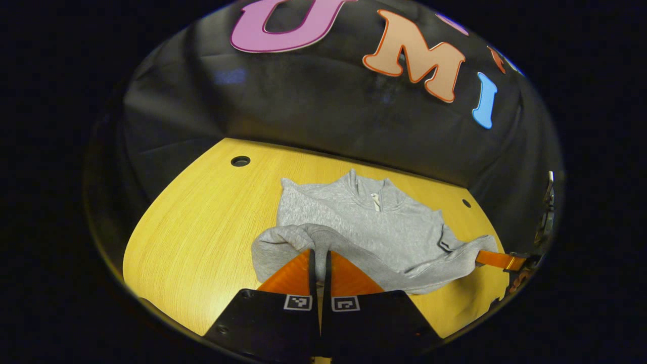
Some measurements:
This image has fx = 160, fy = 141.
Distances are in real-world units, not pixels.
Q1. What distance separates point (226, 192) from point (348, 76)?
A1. Somewhere around 404 mm.

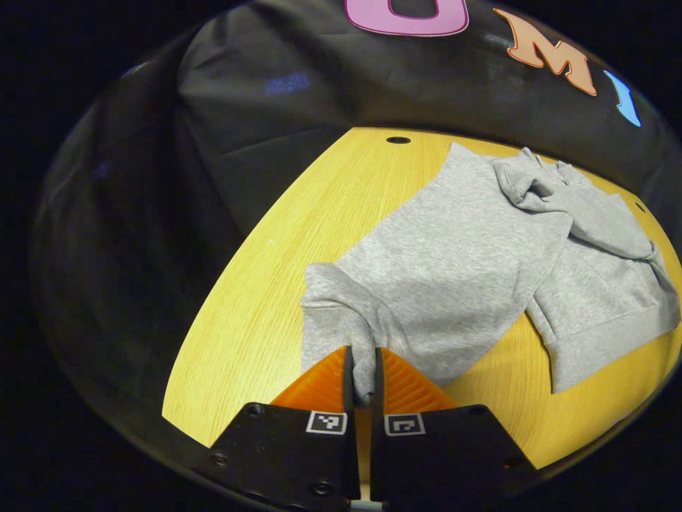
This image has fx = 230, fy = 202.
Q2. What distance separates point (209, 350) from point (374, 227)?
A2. Somewhere around 194 mm.

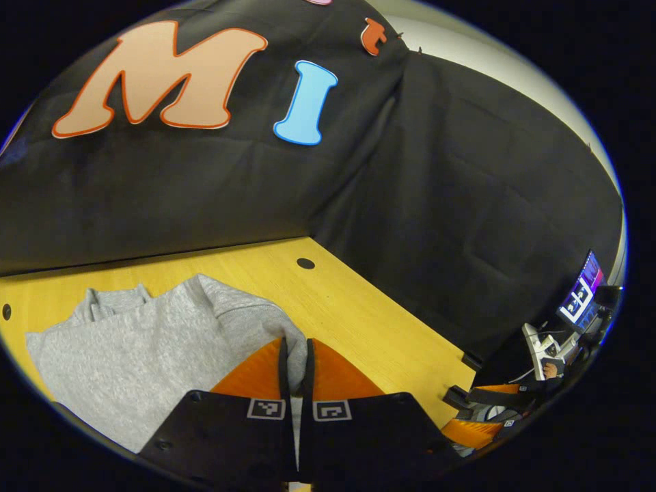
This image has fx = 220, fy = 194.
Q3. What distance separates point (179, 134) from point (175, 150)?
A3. Somewhere around 34 mm.

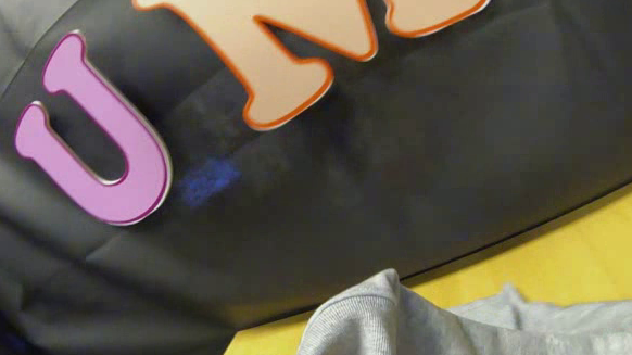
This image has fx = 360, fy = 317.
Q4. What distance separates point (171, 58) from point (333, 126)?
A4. Somewhere around 245 mm.

